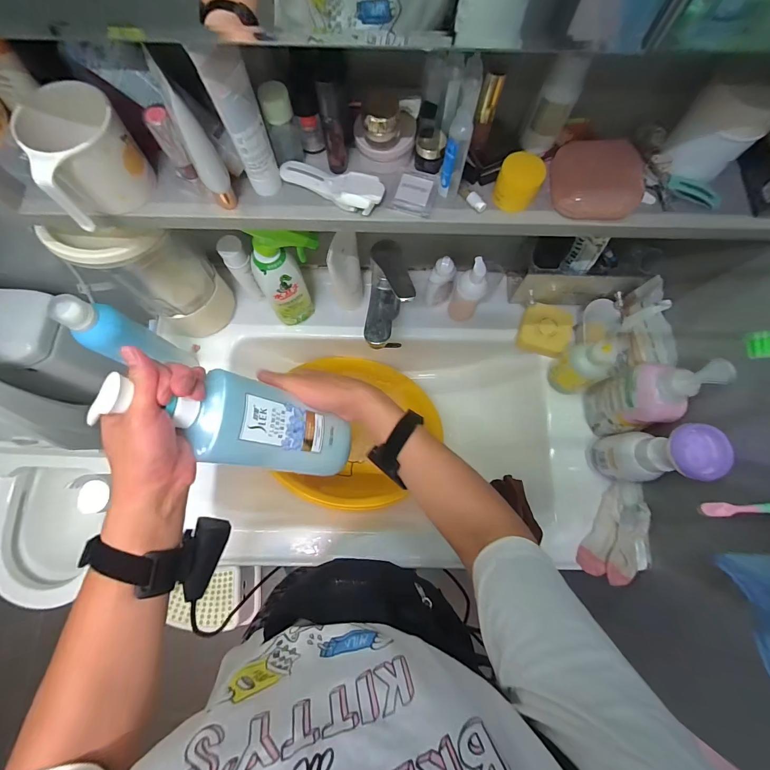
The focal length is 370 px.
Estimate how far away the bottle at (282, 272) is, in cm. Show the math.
Edges: (287, 230), (287, 325)
Actual size across the line of sight ≈ 14.4 cm
Size in the image = 325 − 230 = 95 px
Depth = focal length × actual size ÷ size in the image = 370 × 14.4 ÷ 95 = 56.1 cm
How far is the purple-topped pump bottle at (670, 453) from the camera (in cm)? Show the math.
Edges: (587, 454), (734, 452)
Actual size across the line of sight ≈ 20.3 cm
Size in the image = √((734 − 587)² + (454 − 452)²) = 147 px
Depth = focal length × actual size ÷ size in the image = 370 × 20.3 ÷ 147 = 51.1 cm
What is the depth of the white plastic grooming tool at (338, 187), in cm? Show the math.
Edges: (279, 174), (382, 199)
Actual size across the line of sight ≈ 10.1 cm
Size in the image = √((382 − 279)² + (199 − 174)²) = 106 px
Depth = focal length × actual size ÷ size in the image = 370 × 10.1 ÷ 106 = 35.3 cm
